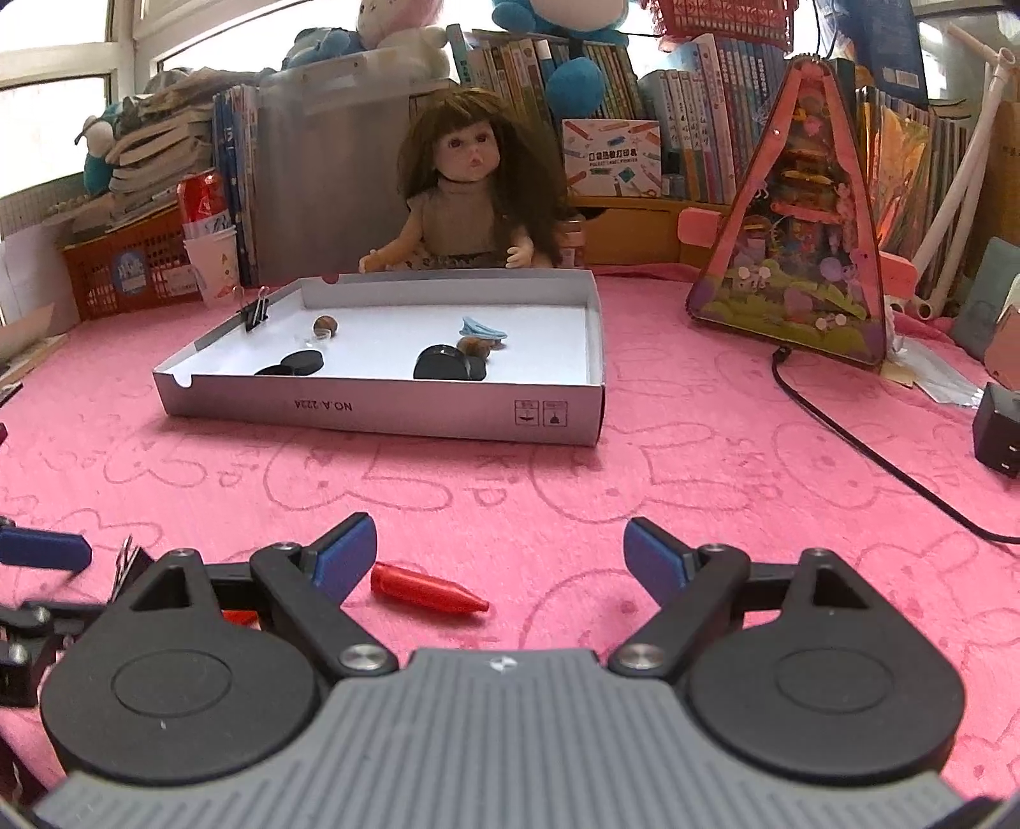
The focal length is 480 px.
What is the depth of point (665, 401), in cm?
28.2
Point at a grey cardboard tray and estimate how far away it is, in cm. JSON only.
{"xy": [543, 389], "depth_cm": 23.1}
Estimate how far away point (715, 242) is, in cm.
35.6
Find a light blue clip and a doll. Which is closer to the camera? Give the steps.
Light blue clip: pixel (472, 329), depth ~ 36.0 cm
Doll: pixel (483, 191), depth ~ 45.7 cm
Compare the depths: 36.0 < 45.7
Closer to the camera: light blue clip
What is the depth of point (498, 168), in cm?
44.9
